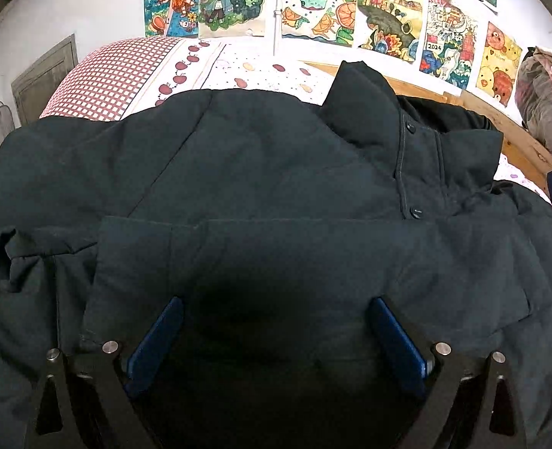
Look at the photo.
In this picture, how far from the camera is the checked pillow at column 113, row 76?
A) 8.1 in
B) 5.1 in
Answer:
A
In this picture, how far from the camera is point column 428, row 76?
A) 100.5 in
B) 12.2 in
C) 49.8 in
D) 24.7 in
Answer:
D
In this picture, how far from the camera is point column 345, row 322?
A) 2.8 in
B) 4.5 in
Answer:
B
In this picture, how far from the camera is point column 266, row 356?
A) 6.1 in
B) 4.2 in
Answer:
B
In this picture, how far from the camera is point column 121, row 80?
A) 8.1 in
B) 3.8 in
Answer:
A
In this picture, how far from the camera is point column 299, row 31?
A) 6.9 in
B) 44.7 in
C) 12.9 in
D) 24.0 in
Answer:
D
